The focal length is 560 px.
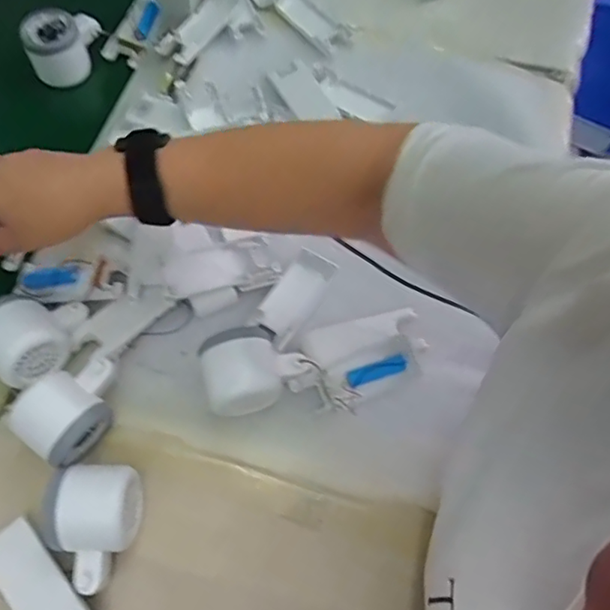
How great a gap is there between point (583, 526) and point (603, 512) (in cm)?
1.1

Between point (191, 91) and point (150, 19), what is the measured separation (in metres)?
0.154

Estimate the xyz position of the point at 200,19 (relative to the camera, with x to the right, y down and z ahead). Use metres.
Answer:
(-0.111, -0.298, 0.600)

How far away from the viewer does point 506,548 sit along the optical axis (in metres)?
0.273

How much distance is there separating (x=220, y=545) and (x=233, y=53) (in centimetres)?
48.7

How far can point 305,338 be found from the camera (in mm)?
468

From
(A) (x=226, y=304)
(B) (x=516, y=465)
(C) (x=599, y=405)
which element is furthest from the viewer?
(A) (x=226, y=304)

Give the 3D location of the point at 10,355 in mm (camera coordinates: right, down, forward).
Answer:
(-220, 38, 400)

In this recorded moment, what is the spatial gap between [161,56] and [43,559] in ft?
1.626

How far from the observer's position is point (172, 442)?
0.429 meters

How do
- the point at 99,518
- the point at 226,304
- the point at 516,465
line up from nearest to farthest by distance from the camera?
the point at 516,465
the point at 99,518
the point at 226,304

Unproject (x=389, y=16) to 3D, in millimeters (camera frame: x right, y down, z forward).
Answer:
(89, -314, 642)

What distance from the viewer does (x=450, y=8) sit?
645 millimetres

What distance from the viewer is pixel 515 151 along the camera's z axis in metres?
0.320

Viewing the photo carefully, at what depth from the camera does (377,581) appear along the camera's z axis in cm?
39.5

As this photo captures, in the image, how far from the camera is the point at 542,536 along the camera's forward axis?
0.849 feet

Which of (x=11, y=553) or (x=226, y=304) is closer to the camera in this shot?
(x=11, y=553)

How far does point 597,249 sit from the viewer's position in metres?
0.260

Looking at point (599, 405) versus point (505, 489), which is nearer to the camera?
point (599, 405)

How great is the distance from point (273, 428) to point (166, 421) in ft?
0.283

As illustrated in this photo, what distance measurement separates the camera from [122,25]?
59.6 centimetres

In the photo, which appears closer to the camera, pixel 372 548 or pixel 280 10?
pixel 372 548

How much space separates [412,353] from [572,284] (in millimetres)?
209
